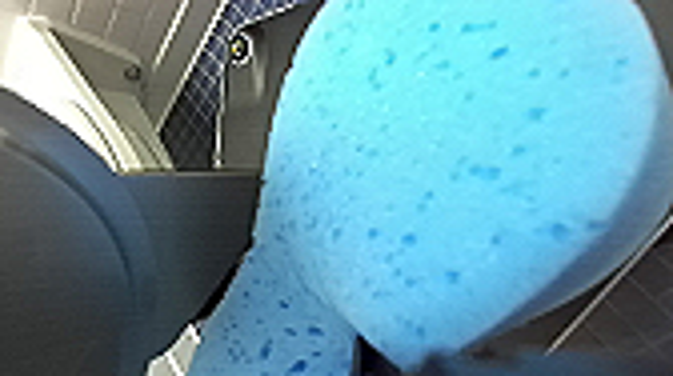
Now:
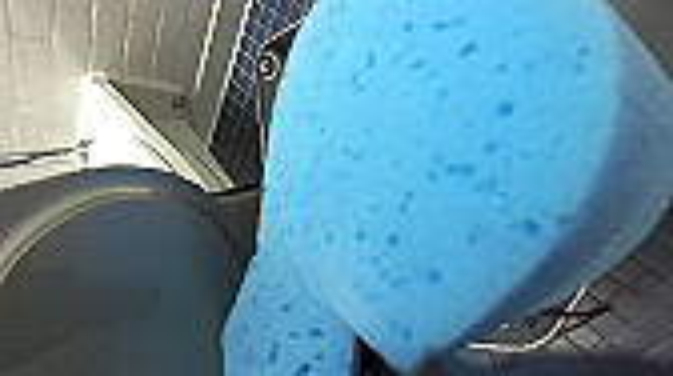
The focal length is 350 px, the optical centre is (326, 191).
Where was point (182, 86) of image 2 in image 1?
[139, 57]
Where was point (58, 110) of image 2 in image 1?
out of view
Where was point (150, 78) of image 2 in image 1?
[103, 39]
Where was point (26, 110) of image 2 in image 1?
out of view
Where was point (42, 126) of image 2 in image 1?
out of view
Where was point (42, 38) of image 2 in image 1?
out of view
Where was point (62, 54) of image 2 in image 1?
out of view
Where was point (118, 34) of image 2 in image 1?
out of view
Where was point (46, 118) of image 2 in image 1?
out of view
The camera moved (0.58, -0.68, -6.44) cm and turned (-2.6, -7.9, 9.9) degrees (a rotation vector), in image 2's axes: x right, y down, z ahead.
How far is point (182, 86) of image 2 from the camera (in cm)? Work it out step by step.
Same point in image 1: (139, 57)
Lens distortion: small
Corrected for the turn = (139, 57) rotated by (2.6, 7.9, -9.9) degrees = (175, 77)
Shift in y = 77 - 86 = -9 px, too small to triangulate
Depth by eye ≈ 105.6 cm
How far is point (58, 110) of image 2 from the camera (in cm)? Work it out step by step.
Same point in image 1: out of view, so can't triangulate
Depth by eye ≈ 90.2 cm
